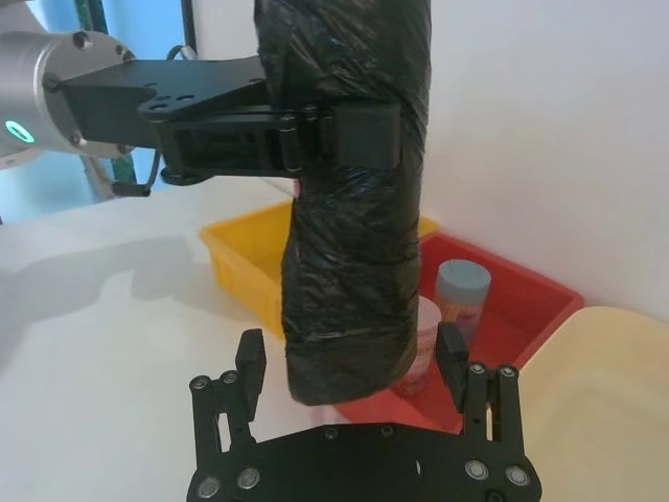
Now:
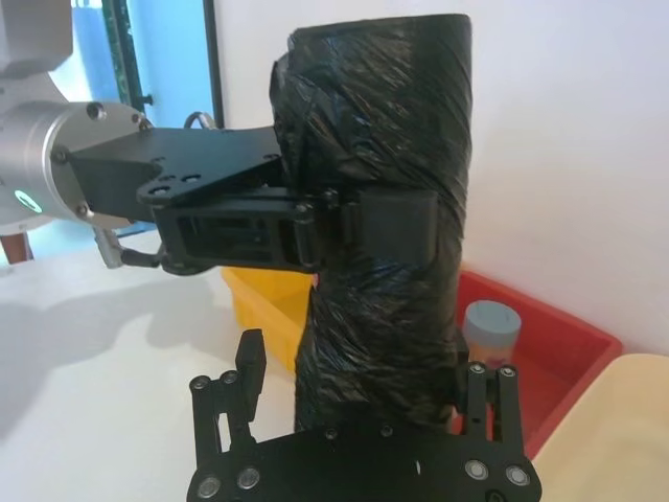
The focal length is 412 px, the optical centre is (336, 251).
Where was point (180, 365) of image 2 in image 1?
[163, 322]
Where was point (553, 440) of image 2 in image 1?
hidden
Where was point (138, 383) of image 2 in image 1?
[119, 338]
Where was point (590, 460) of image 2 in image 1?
[546, 402]
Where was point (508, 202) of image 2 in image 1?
[482, 164]
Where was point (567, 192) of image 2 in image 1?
[537, 155]
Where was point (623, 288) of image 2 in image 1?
[585, 246]
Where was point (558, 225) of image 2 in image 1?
[528, 186]
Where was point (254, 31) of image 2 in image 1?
out of view
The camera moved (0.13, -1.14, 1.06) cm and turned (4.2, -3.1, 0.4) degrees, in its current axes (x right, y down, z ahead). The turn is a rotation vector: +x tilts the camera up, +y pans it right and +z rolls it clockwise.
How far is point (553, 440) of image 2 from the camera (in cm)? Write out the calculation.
Match in image 1: hidden, so can't triangulate
Depth by eye ≈ 26.7 cm
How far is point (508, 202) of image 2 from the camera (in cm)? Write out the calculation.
Match in image 1: (482, 164)
Lens distortion: small
Corrected for the turn = (482, 164) rotated by (-4.2, 3.1, -0.4) degrees = (505, 193)
Parallax in y = 193 − 202 = -9 px, too small to triangulate
Depth by eye ≈ 43.4 cm
